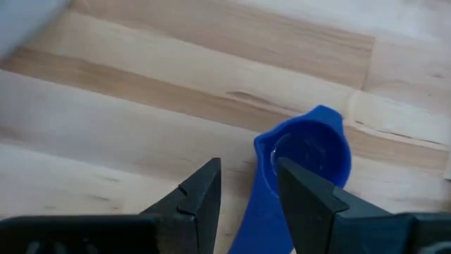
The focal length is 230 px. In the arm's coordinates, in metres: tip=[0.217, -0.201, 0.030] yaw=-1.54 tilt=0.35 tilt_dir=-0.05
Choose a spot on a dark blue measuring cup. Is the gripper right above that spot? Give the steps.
Dark blue measuring cup: at (306, 140)
Spot straight below the gripper: (243, 155)
Gap right in the picture ≈ 0.037 m
Gap up in the picture ≈ 0.011 m
Picture right, in the arm's axes = (cos(yaw), sin(yaw)) = (cos(-1.54), sin(-1.54)) = (0.031, -1.000)
Picture up, in the arm's axes = (-sin(yaw), cos(yaw)) = (1.000, 0.031)
Move = gap right × picture right + gap up × picture up = 0.037 × (0.031, -1.000) + 0.011 × (1.000, 0.031) = (0.012, -0.037) m
Target = tip + move = (0.217, -0.201) + (0.012, -0.037) = (0.229, -0.238) m
Length of the move = √(0.012² + (-0.037)²) = 0.039 m
Lined up (within 0.02 m)? 0.039 ≥ 0.02, so no
